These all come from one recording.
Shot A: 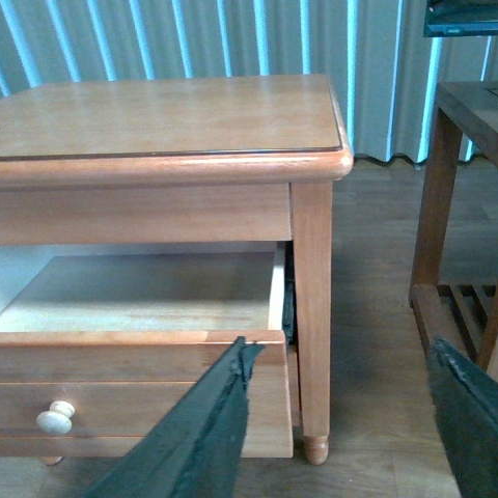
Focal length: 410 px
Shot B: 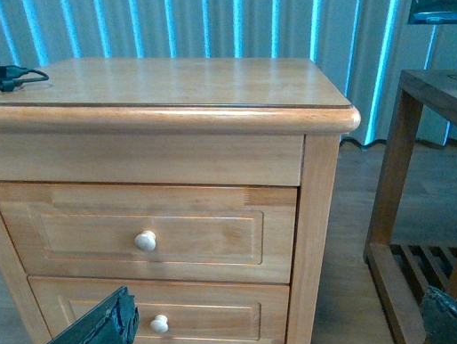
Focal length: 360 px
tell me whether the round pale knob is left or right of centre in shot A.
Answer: Left.
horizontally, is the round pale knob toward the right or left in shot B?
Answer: Left.
